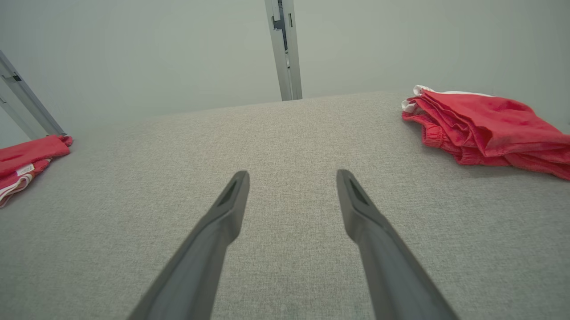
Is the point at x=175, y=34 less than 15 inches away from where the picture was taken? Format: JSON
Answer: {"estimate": false}
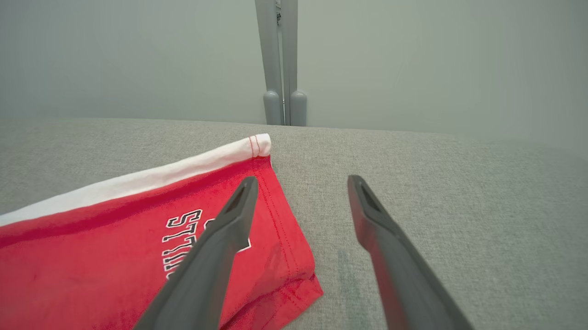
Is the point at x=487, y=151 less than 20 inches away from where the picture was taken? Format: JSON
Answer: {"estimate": true}
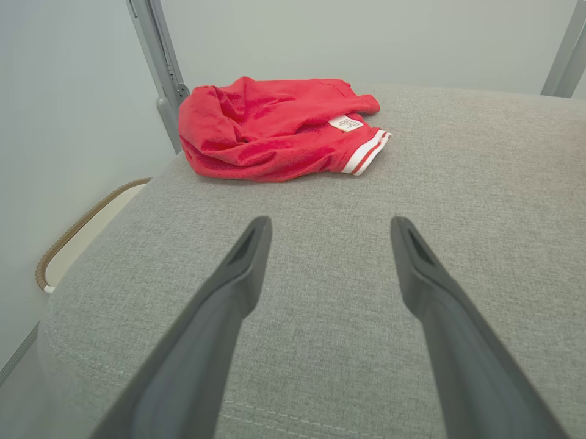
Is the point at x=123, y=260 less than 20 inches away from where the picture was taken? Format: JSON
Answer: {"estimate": true}
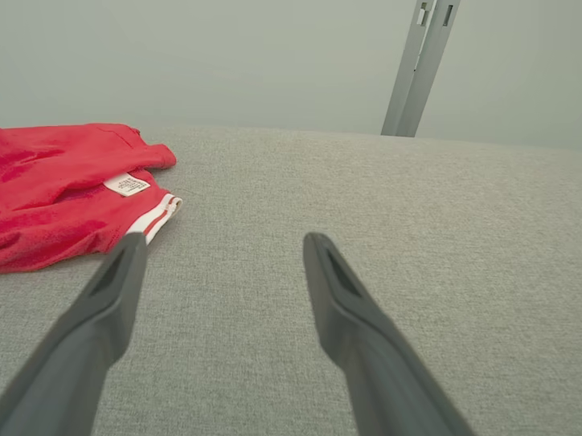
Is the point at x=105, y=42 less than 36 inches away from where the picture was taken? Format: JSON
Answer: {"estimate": true}
